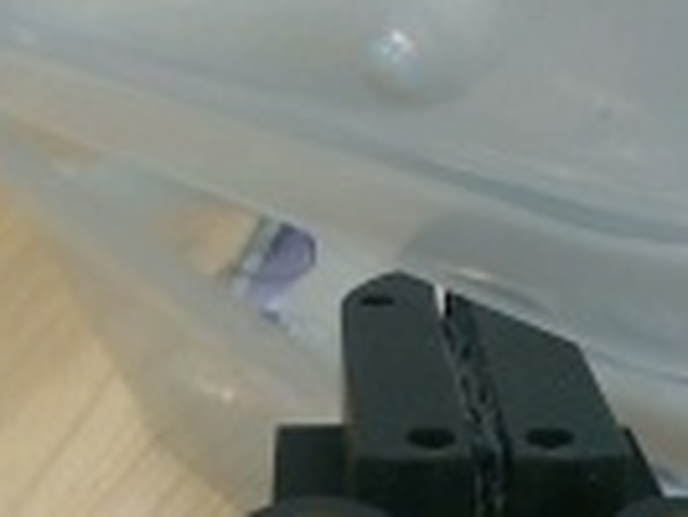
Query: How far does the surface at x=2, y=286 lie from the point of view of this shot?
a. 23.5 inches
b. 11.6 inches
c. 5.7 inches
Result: b
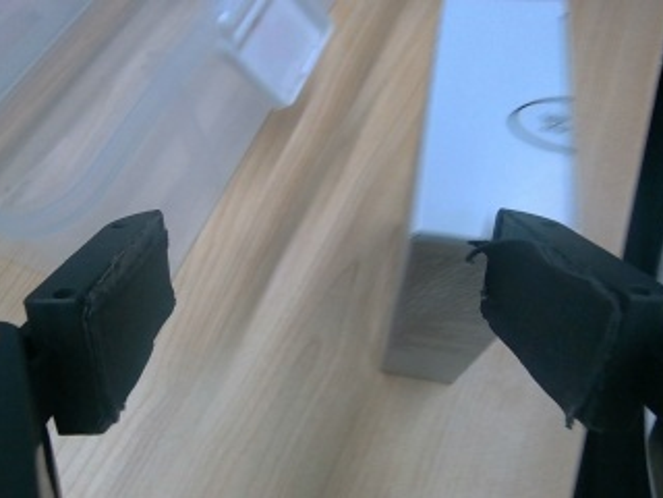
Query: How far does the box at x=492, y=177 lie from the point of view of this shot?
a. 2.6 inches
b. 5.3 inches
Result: b
